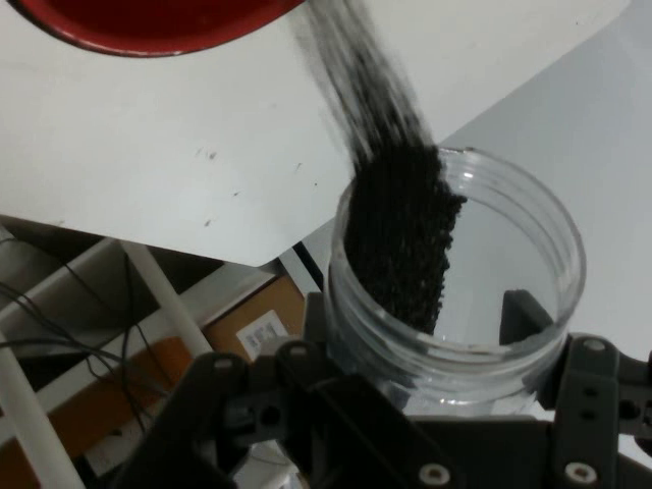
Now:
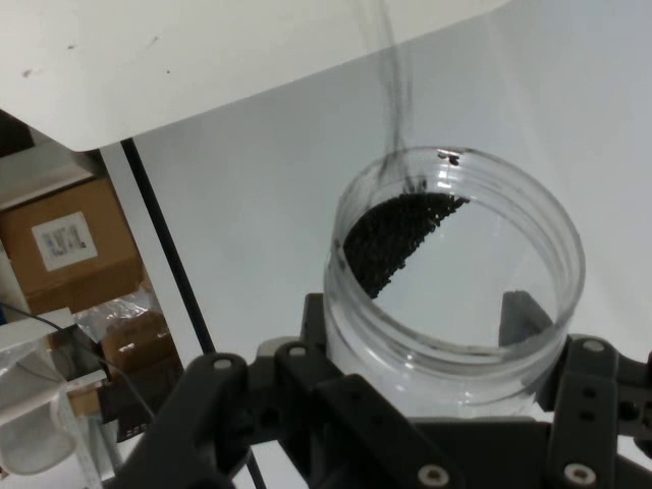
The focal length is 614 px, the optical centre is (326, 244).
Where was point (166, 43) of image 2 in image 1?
[308, 164]
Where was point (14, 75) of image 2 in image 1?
[199, 227]
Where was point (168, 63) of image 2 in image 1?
[314, 178]
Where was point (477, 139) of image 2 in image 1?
[635, 145]
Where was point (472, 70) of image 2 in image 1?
[609, 80]
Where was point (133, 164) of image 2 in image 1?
[306, 261]
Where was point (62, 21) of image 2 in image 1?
[225, 179]
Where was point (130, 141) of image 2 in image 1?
[300, 244]
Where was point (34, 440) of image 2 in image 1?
out of view
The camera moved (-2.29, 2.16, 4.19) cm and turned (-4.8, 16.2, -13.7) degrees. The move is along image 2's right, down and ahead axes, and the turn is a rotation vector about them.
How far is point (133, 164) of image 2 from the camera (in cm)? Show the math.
Same point in image 1: (306, 261)
Lens distortion: small
With the camera's turn undone = (306, 261) rotated by (4.8, -16.2, 13.7) degrees = (130, 182)
Shift in y = 182 - 164 = 18 px
Pixels from centre = 182 - 244 = -62 px
Depth = (focal length × move down - pixels from centre × move ahead) / shift = (614 × 2.16 - (-62) × 4.19) / 18 = (1326.24 - (-259.78)) / 18 = 1586.02 / 18 = 88.1 cm
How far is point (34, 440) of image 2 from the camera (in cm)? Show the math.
Same point in image 1: out of view, so can't triangulate
Depth ≈ 207.9 cm
